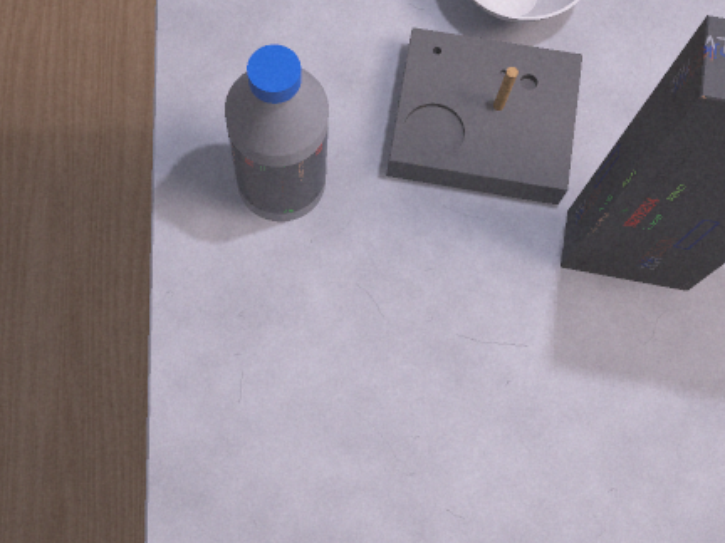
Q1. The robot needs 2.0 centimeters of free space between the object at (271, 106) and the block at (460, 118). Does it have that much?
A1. Yep.

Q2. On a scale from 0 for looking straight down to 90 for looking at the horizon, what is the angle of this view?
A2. 19 deg.

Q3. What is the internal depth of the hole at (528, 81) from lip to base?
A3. 0.6 centimeters.

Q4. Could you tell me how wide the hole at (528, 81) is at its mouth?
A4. 1.2 centimeters.

